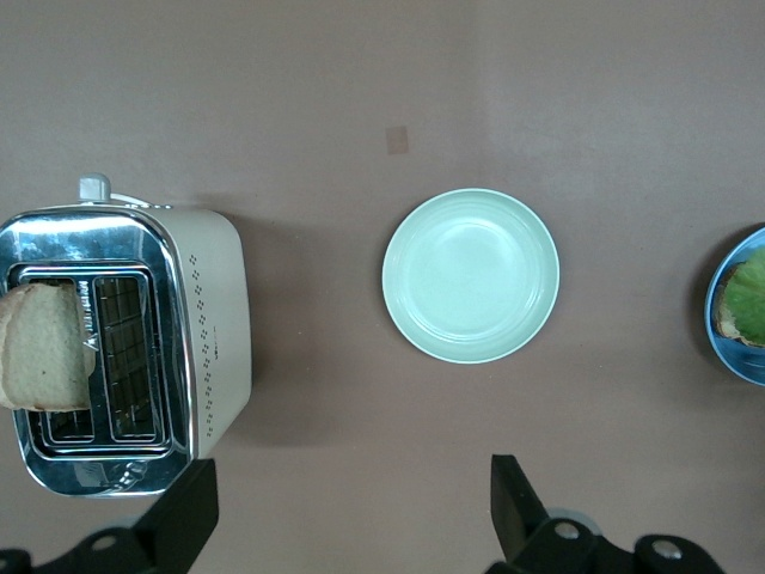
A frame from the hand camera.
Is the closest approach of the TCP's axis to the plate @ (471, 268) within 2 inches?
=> No
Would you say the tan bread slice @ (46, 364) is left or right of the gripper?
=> Left
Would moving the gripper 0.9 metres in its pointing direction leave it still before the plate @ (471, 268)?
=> No
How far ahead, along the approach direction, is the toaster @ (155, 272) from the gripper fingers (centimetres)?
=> 20.4 centimetres
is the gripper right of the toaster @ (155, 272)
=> Yes
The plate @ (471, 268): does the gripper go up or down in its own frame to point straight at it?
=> Up
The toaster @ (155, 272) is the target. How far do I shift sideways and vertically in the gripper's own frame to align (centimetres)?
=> 17.1 centimetres to the left, then 6.0 centimetres up
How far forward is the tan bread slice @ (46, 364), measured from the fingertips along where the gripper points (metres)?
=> 0.196 metres
